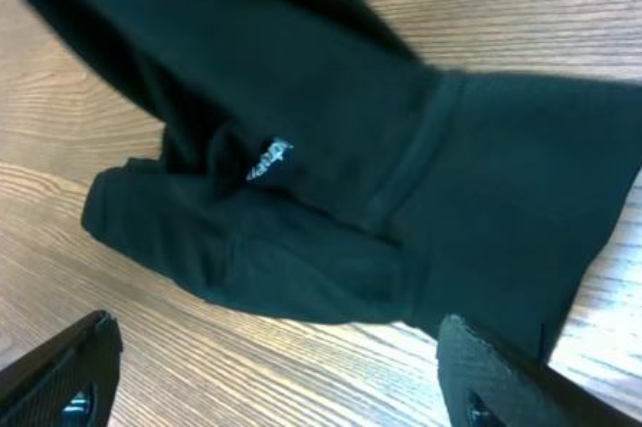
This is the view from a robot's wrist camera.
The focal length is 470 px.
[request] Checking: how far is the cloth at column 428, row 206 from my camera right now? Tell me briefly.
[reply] Somewhere near 25.7 cm.
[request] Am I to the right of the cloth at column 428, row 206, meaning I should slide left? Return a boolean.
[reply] False
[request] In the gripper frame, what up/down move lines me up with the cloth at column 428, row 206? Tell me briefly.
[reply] Move 5.6 cm down.
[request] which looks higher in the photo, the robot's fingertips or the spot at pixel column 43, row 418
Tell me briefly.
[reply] In the photo, the robot's fingertips appear higher than the spot at pixel column 43, row 418.
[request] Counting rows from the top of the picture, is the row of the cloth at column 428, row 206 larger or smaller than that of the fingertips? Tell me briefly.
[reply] The row number is smaller for the cloth at column 428, row 206.
